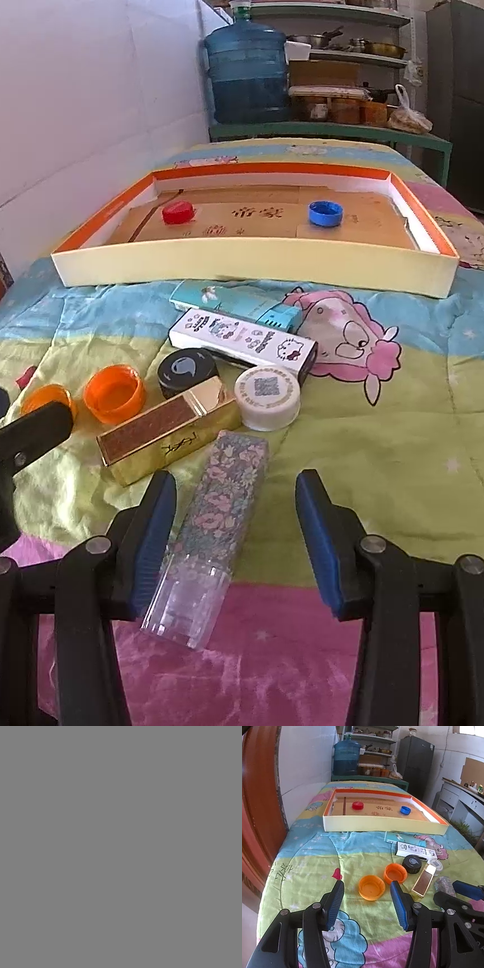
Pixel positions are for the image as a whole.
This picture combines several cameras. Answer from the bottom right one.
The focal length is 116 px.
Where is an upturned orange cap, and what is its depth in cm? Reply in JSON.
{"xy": [371, 890], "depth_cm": 13.3}
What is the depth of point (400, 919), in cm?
7.8
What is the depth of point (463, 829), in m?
1.037
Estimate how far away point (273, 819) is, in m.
0.148
